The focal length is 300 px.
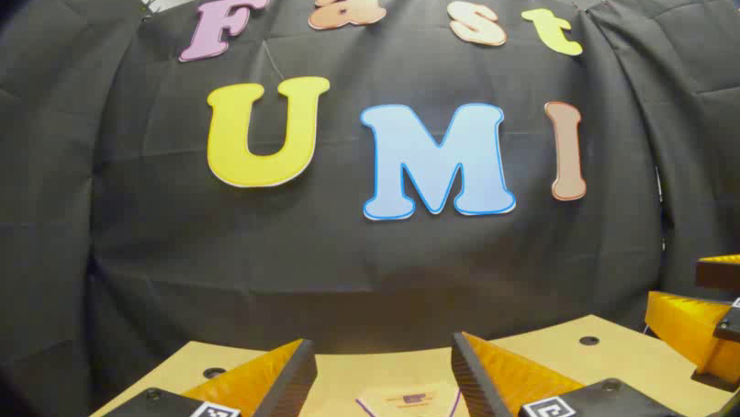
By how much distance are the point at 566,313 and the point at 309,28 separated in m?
1.212

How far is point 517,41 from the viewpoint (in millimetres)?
683

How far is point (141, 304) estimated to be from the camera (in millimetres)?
647

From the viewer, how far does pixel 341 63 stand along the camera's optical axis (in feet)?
2.315

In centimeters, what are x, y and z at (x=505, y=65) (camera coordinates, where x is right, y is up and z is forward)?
(38.4, 46.7, 68.5)

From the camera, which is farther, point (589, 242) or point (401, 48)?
point (401, 48)

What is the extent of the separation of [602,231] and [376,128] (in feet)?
2.191

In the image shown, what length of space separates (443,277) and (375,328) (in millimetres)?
216

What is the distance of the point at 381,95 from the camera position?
699 mm

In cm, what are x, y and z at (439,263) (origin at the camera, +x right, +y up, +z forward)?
(16.4, -14.8, 67.2)

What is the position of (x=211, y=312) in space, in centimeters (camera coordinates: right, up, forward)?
(-42.2, -31.2, 65.3)

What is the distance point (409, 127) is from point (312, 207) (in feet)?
1.050

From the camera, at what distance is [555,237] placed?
2.121 ft

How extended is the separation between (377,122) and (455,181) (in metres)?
0.250

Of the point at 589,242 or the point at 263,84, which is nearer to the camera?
the point at 589,242

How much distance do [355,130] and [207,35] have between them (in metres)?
0.696

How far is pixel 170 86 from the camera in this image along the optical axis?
0.701 m

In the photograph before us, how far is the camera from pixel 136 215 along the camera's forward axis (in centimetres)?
66.8

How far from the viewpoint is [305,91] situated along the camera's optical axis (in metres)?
0.696

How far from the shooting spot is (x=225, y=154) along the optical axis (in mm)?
685
